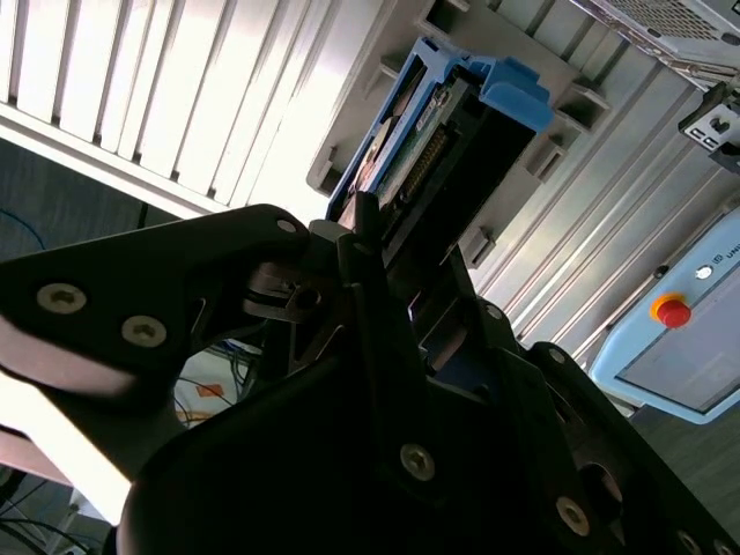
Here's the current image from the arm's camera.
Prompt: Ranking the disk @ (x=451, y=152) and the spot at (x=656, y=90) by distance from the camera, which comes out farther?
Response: The spot at (x=656, y=90).

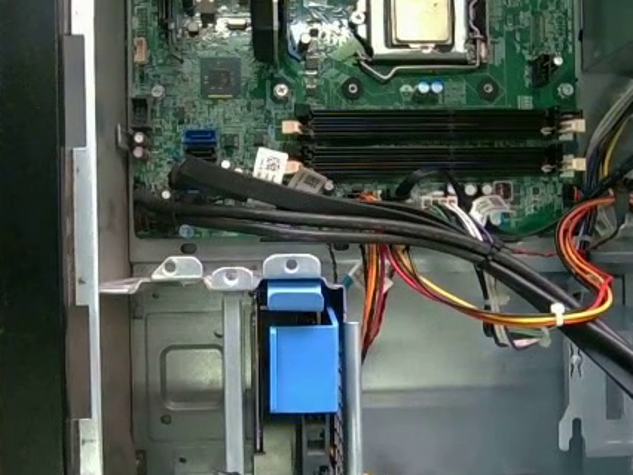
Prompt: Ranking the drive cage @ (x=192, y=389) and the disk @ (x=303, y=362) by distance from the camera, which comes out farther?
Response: The drive cage.

